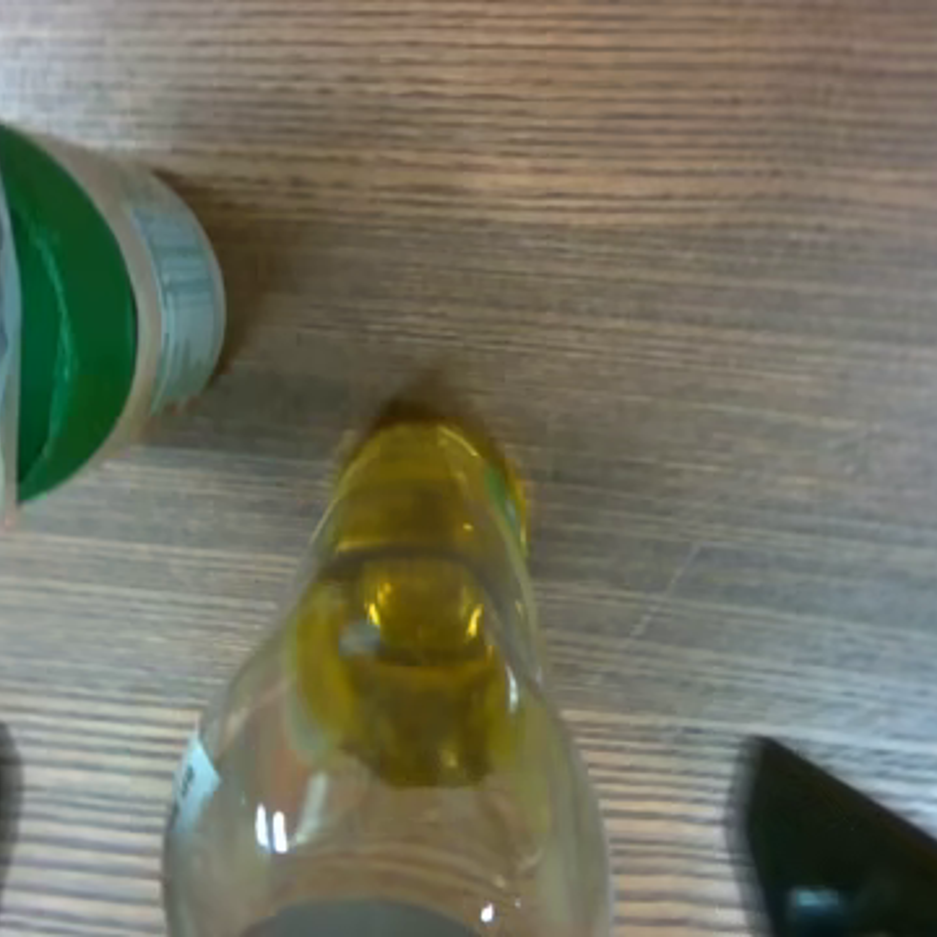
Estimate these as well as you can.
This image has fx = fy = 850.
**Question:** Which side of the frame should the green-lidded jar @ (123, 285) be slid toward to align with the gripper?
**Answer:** right

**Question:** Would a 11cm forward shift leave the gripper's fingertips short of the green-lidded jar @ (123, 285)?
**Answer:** Nope

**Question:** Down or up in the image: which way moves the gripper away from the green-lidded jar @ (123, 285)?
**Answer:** down

